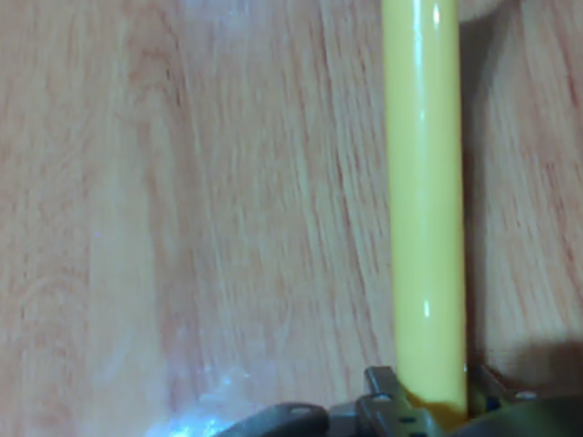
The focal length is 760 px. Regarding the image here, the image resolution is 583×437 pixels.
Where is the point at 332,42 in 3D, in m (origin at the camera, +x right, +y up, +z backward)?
(0.017, 0.071, -0.308)

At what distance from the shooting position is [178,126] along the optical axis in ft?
1.001

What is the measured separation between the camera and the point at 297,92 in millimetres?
304

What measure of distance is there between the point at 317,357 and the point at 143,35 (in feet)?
0.496

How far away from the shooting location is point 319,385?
272 millimetres

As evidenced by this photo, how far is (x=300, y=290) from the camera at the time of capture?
0.282 metres

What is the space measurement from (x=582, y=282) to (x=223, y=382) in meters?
0.135

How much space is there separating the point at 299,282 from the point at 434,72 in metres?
0.126

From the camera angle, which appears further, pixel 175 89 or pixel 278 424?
pixel 175 89

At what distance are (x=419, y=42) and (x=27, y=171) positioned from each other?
18.9 cm

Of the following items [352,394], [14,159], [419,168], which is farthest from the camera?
[14,159]

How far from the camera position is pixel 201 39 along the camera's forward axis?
31.4 cm

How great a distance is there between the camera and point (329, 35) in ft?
1.014

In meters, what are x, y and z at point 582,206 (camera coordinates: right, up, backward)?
(0.108, 0.004, -0.280)

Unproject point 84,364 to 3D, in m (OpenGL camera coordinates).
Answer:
(-0.077, -0.054, -0.283)

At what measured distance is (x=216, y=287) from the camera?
28.6cm

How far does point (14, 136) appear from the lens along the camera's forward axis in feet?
1.018

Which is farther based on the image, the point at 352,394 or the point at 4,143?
the point at 4,143

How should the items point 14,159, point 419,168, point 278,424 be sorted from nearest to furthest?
1. point 278,424
2. point 419,168
3. point 14,159

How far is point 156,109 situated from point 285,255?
0.265 ft

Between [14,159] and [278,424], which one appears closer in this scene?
[278,424]

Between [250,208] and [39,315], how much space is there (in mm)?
89

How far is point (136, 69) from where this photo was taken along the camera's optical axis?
1.028 ft
